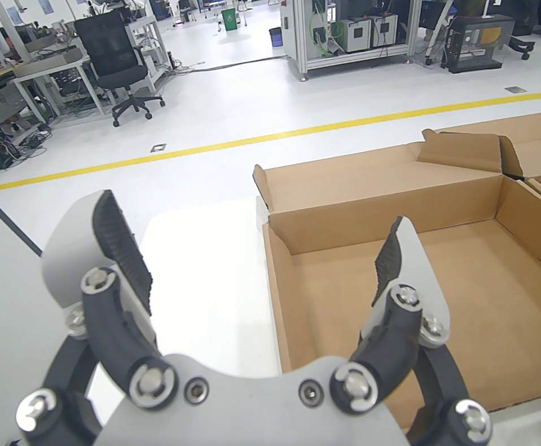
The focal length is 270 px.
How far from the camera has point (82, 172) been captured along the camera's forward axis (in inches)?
81.17

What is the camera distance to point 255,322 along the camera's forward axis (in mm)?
333

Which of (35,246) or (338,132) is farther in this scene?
(338,132)

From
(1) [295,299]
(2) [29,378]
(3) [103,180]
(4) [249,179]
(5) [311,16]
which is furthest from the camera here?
(5) [311,16]

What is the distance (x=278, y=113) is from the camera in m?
2.304

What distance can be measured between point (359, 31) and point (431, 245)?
306.5 centimetres

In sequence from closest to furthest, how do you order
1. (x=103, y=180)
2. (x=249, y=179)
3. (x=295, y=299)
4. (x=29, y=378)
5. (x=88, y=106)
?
(x=295, y=299) → (x=29, y=378) → (x=249, y=179) → (x=103, y=180) → (x=88, y=106)

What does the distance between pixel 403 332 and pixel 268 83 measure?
10.430 feet

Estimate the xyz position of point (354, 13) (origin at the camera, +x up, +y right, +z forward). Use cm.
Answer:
(230.4, 93.6, 280.5)

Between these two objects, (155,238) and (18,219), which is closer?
(155,238)

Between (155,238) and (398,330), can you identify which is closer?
(398,330)

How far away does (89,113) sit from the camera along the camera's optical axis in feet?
9.981

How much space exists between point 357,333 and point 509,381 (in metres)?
0.135

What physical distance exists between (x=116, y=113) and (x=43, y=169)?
93.7cm

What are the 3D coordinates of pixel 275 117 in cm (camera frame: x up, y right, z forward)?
(90.5, 4.1, 226.8)

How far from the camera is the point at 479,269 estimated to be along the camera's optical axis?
0.327 m

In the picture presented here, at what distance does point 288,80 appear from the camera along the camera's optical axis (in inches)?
110.46

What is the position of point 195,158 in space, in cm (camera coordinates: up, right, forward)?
(47.9, -55.8, 195.8)

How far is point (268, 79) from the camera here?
294.7 centimetres

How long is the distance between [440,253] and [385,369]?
337 mm

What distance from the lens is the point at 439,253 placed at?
0.351 meters

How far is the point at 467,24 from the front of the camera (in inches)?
88.05

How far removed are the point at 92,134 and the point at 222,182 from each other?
6.219 ft
